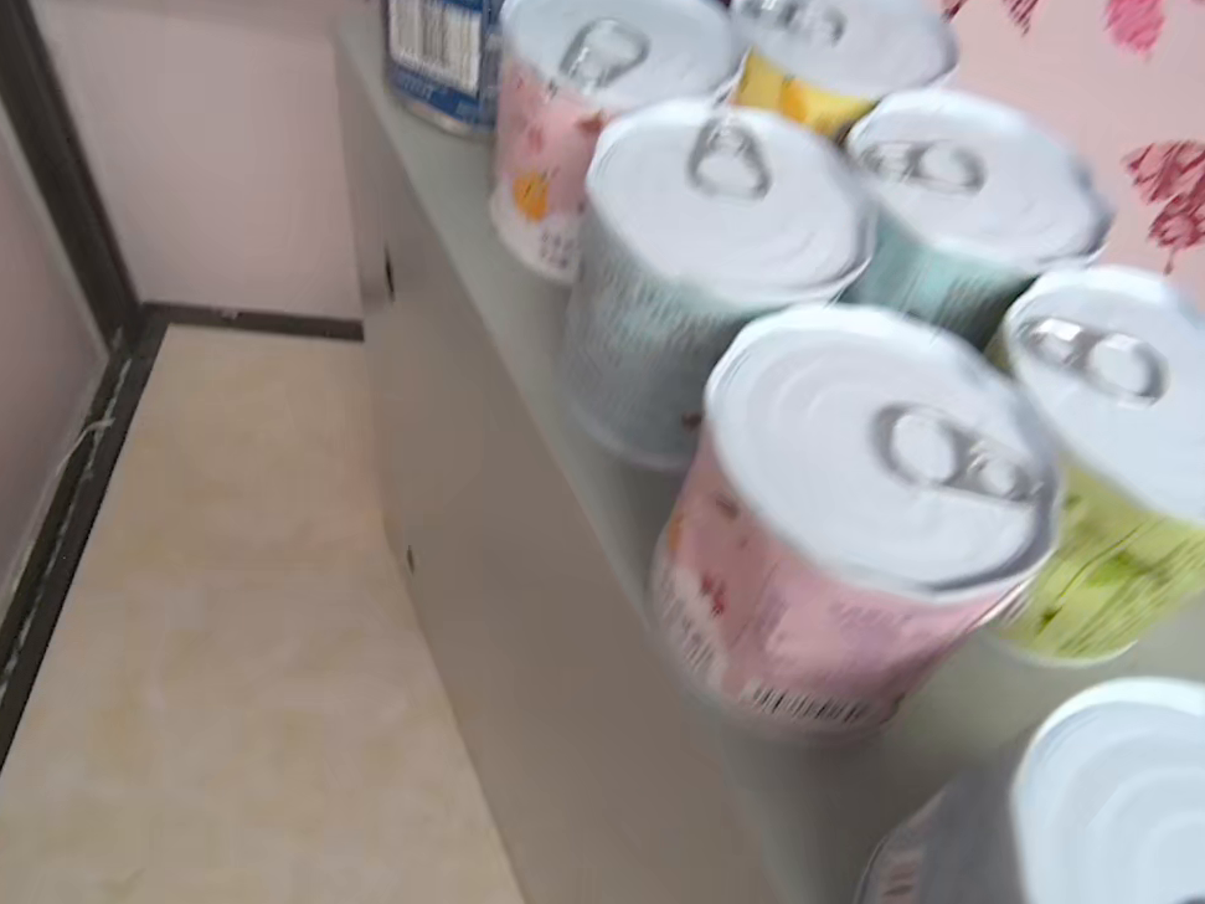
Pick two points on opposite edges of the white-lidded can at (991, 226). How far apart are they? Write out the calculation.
Actual size ≈ 6.1 cm
Edges: (863, 178), (1088, 262)
Apparent size = sqrt((1088 - 863)^2 + (262 - 178)^2) = 240 px
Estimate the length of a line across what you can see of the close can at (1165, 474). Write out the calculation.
Actual size ≈ 7.9 cm
Edges: (1163, 281), (1168, 615)
Apparent size = sqrt((1168 - 1163)^2 + (615 - 281)^2) = 334 px
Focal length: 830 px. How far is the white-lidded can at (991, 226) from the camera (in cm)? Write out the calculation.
Distance from the camera = focal length * actual size / apparent size = 830 * 6.1 / 240 = 21.1 cm
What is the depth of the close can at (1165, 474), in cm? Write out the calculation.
Distance from the camera = focal length * actual size / apparent size = 830 * 7.9 / 334 = 19.6 cm
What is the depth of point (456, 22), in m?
0.280
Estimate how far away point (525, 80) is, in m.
0.239
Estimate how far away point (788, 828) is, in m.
0.189
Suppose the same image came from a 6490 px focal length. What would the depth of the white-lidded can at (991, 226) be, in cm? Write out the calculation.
Distance from the camera = focal length * actual size / apparent size = 6490 * 6.1 / 240 = 165.0 cm
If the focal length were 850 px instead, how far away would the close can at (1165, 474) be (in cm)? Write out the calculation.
Distance from the camera = focal length * actual size / apparent size = 850 * 7.9 / 334 = 20.1 cm
